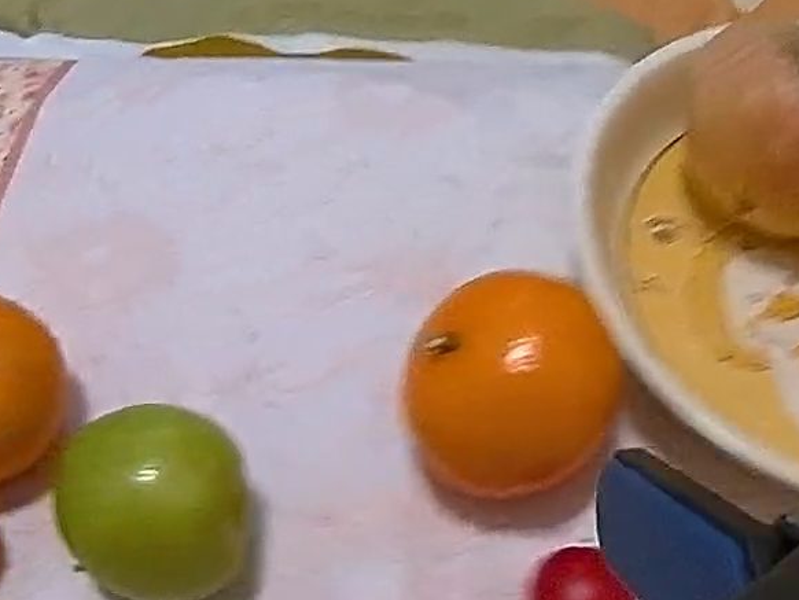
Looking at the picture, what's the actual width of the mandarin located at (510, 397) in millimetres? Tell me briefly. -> 56mm or so.
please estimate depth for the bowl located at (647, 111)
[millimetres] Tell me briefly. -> It's 336mm away.
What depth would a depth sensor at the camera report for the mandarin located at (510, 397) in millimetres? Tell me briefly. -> Somewhere near 248mm.
